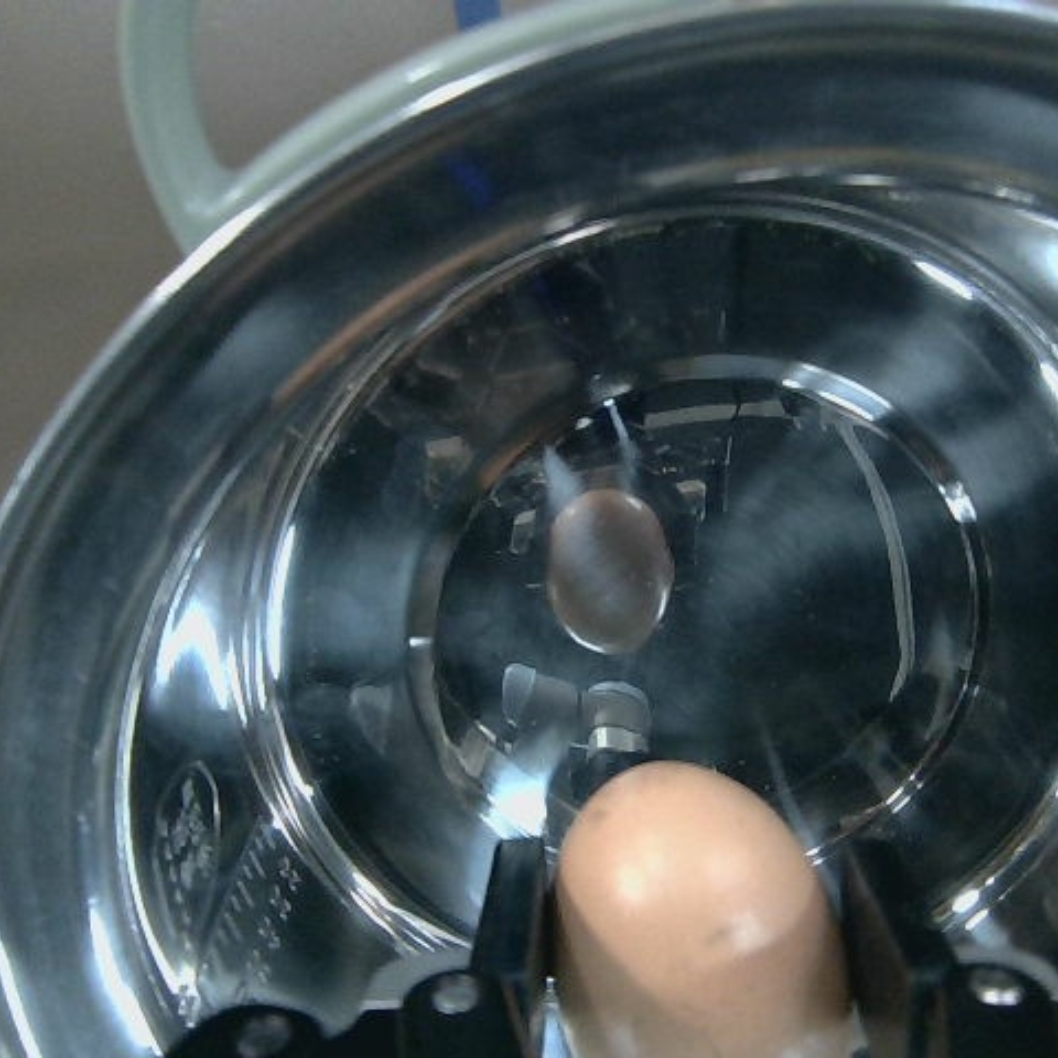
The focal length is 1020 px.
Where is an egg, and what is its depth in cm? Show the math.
Pixel: (697, 946)
Edges: (556, 909), (832, 909)
Span in the image = 832 - 556 = 276 px
Actual span ≈ 3.9 cm
Distance from the camera = focal length * actual span / span in the image = 1020 * 3.9 / 276 = 14.4 cm
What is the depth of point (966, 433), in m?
0.234
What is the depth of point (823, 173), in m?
0.151
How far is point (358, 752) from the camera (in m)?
0.243
